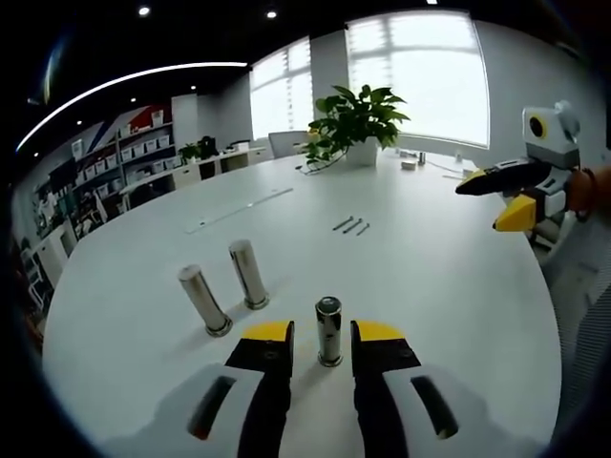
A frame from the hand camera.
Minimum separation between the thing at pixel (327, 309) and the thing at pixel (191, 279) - 8 centimetres
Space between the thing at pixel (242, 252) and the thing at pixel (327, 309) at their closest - 8 centimetres
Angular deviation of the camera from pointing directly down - 63 degrees
